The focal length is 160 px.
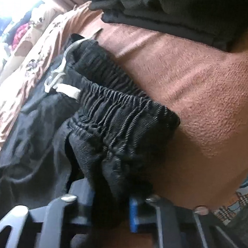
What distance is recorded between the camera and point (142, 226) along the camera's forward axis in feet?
0.213

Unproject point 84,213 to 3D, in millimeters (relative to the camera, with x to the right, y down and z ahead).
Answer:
(-18, 43, 69)

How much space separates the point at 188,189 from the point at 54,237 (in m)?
0.093

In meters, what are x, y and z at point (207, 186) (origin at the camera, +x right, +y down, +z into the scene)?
(0.062, 0.045, 0.103)

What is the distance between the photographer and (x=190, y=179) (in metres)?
0.106

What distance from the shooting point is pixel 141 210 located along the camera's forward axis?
2.81 inches

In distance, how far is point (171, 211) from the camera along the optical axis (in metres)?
0.066

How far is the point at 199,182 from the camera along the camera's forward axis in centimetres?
10.4

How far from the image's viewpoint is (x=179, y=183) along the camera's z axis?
10.8cm

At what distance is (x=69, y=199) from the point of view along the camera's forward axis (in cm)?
7.2

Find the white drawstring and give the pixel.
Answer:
(65, 86)

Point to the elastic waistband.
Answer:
(120, 112)

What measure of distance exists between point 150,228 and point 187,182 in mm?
53

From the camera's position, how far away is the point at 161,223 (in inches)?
2.31

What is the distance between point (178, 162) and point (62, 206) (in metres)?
0.082

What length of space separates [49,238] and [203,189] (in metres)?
0.103
